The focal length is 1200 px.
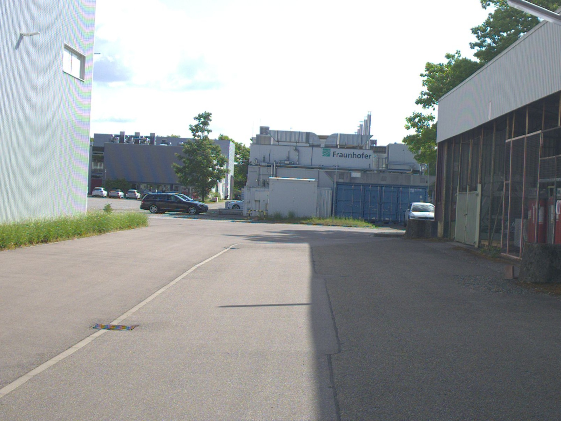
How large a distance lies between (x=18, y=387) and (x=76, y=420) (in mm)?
1529

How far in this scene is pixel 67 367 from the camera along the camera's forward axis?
10918 millimetres

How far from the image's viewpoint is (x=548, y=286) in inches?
857

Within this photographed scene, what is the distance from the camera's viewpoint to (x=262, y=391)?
31.1ft

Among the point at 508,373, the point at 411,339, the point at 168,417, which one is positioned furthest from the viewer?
the point at 411,339

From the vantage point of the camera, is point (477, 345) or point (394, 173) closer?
point (477, 345)

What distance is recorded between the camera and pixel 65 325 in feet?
46.5

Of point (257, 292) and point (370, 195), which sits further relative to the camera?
point (370, 195)

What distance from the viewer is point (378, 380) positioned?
10.0 metres

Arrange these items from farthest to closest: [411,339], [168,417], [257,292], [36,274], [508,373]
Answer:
[36,274], [257,292], [411,339], [508,373], [168,417]

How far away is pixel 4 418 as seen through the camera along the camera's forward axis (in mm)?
8446

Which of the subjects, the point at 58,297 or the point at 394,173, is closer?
the point at 58,297

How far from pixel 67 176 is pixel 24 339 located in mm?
31336

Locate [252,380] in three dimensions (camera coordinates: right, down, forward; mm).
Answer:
(-228, 1409, 10007)

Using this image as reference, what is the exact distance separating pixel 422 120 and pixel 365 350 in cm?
4838

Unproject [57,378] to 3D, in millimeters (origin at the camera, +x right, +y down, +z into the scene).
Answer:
(-1910, 1426, 10298)

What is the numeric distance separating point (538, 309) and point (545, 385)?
734 centimetres

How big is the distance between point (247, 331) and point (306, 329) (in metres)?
0.74

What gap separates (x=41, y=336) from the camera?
42.3 feet

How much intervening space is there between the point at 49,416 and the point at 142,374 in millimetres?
2073

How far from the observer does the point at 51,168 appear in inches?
1604

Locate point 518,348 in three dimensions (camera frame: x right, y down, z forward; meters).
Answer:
(2.49, 1.44, 12.58)

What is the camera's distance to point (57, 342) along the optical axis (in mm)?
12539
